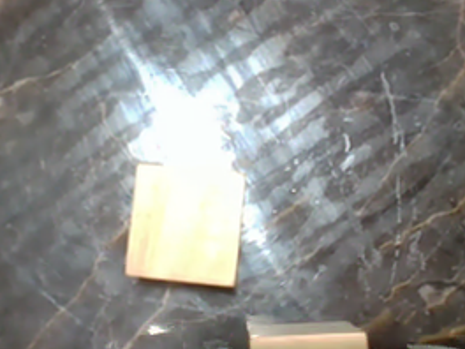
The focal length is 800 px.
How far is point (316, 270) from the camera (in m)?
0.235
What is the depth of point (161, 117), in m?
0.240
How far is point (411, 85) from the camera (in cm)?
23.7
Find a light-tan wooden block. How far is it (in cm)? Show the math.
Location: (185, 231)
Opposite edges: (180, 280), (191, 168)
Apparent span = √((191 - 180)² + (280 - 168)²) = 113 px
Real span ≈ 2.9 cm
Distance from the camera = focal length · real span / apparent span = 800 · 2.9 / 113 = 20.5 cm
